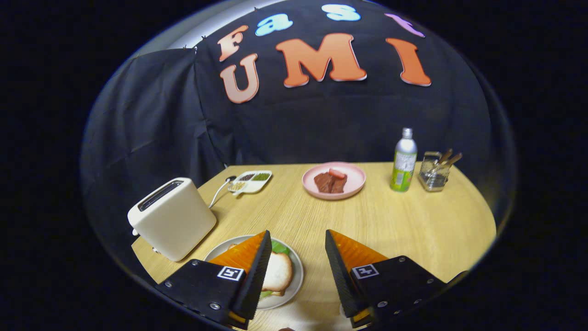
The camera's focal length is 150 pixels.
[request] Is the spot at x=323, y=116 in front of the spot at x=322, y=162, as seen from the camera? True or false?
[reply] true
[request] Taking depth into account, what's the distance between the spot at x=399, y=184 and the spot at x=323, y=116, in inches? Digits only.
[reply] 17.6
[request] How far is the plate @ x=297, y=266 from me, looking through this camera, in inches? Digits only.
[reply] 8.3
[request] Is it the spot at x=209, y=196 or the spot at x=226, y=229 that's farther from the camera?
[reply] spot at x=209, y=196
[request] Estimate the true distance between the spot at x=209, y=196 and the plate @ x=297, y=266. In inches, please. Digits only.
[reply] 19.7
